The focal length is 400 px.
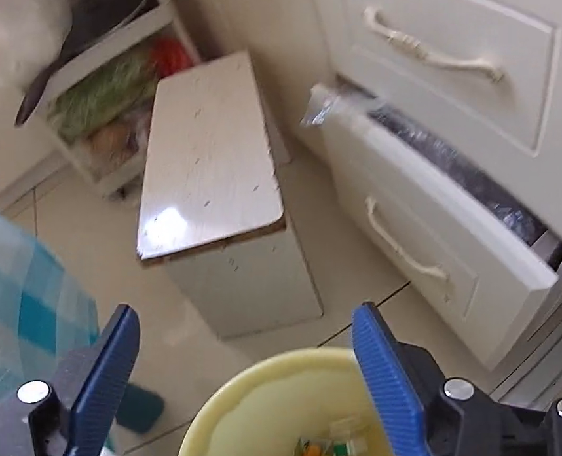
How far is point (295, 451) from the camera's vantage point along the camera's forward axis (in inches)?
17.03

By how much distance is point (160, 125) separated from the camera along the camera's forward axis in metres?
0.561

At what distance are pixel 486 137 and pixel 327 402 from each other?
288 millimetres

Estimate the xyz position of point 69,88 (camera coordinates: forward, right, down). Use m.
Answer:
(0.702, -0.426, -0.283)

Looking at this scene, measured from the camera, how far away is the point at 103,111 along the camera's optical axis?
76.4cm

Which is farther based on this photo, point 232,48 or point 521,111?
point 232,48

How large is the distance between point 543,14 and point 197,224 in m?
0.372

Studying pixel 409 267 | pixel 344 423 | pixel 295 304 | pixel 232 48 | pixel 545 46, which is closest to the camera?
pixel 545 46

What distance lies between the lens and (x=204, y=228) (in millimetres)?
421

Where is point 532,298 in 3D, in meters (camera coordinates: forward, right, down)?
(0.263, 0.194, 0.055)

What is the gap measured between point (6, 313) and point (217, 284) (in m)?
0.265

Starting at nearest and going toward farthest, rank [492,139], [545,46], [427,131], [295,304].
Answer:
[545,46]
[492,139]
[427,131]
[295,304]

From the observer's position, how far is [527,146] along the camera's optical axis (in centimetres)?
23.9

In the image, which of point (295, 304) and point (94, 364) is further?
point (295, 304)

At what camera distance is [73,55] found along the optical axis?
2.102ft

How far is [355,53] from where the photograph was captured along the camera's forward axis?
37.7cm

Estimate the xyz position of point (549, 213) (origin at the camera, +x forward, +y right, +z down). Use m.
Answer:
(0.251, 0.200, -0.008)

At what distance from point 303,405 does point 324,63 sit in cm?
38.3

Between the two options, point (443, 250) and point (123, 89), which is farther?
point (123, 89)

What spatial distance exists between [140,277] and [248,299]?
308 mm

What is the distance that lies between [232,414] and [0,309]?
242 mm

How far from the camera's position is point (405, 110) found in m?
0.359

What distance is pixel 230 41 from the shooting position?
715mm
